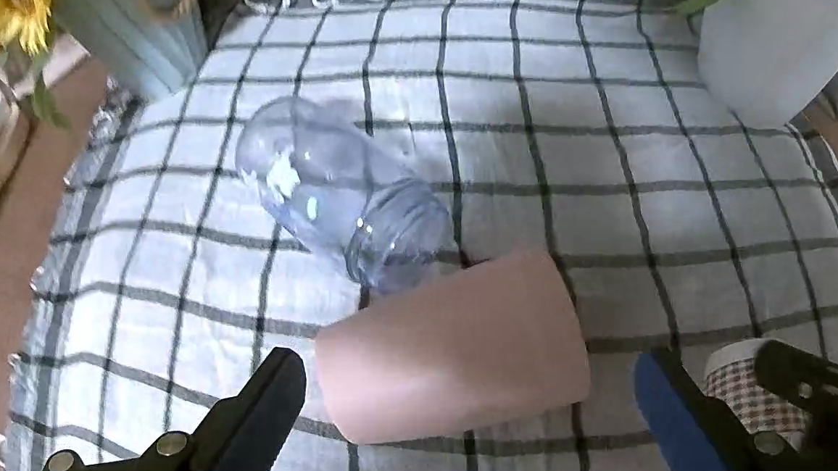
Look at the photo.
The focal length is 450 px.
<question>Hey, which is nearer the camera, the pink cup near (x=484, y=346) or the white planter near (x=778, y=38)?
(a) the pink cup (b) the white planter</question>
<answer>a</answer>
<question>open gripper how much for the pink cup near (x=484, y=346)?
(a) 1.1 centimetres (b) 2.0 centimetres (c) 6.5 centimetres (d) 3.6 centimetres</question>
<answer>c</answer>
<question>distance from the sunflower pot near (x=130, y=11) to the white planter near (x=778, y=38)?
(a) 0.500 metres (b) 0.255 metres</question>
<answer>a</answer>
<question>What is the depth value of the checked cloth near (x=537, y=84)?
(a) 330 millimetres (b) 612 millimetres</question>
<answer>a</answer>
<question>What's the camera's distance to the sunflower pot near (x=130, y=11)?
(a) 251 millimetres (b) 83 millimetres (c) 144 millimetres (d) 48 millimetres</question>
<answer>a</answer>
